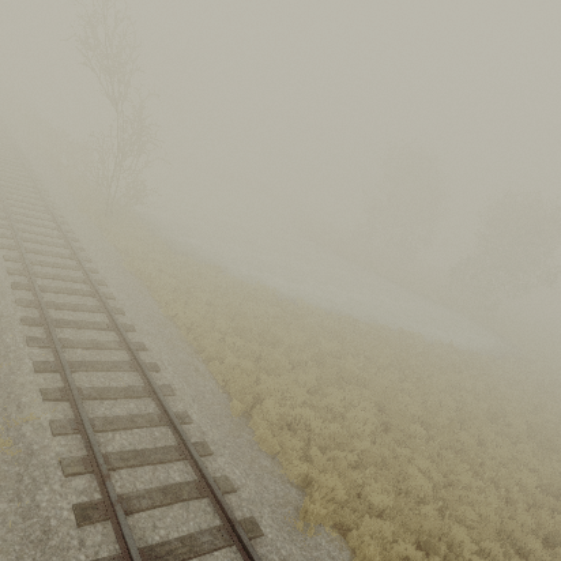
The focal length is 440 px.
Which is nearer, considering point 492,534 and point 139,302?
point 492,534

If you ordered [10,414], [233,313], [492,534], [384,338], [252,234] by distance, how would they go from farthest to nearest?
[252,234] > [384,338] > [233,313] > [492,534] > [10,414]

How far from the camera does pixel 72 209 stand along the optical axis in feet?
72.5

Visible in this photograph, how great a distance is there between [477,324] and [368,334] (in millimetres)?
19256

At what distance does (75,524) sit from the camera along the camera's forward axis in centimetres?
600

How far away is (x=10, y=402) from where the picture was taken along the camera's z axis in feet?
26.7

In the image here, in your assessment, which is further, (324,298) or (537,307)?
(537,307)

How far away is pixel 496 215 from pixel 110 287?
34.4 metres

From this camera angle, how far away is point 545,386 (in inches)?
883

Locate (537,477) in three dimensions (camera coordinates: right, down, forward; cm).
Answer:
(799, 611, 1207)

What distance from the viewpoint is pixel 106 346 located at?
10.7 meters

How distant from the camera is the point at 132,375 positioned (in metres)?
10.0

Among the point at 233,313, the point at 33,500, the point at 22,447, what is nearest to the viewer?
the point at 33,500

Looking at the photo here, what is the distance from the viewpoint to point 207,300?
1765 centimetres

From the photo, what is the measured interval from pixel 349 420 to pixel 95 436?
22.0 feet

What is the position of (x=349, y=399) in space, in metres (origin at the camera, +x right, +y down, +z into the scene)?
(2.15, 3.70, 12.93)

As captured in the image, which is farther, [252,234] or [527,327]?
[527,327]

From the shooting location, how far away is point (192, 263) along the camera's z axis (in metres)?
21.1

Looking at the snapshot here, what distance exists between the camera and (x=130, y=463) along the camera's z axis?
24.0ft

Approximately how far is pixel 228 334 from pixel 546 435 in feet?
42.2

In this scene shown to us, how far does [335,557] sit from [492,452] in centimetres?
839
